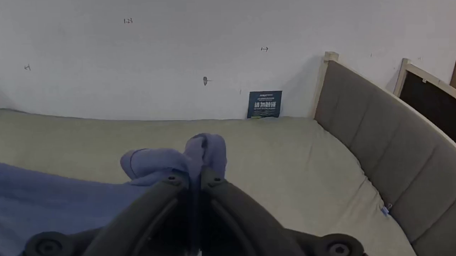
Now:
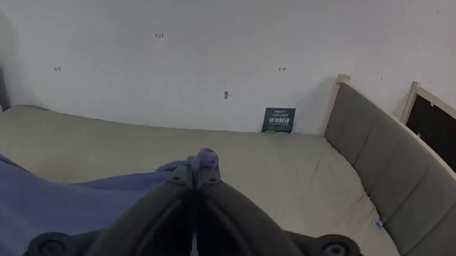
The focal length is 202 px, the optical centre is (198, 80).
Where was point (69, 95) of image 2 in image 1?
[43, 94]
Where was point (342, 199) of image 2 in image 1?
[341, 186]
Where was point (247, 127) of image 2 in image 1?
[231, 114]
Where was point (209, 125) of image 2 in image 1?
[190, 115]
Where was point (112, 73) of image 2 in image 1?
[83, 66]
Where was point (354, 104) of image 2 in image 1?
[346, 82]
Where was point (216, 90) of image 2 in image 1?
[195, 77]
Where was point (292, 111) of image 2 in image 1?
[279, 94]
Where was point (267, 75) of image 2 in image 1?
[249, 57]
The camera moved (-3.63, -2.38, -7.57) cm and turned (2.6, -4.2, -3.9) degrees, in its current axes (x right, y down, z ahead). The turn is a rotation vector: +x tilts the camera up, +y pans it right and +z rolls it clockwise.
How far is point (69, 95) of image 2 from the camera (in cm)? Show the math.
Same point in image 1: (43, 94)
Lens distortion: too large to triangulate
Depth by eye ≈ 104.9 cm
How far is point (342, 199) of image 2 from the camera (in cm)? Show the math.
Same point in image 1: (341, 186)
Lens distortion: too large to triangulate
Depth by eye ≈ 51.6 cm
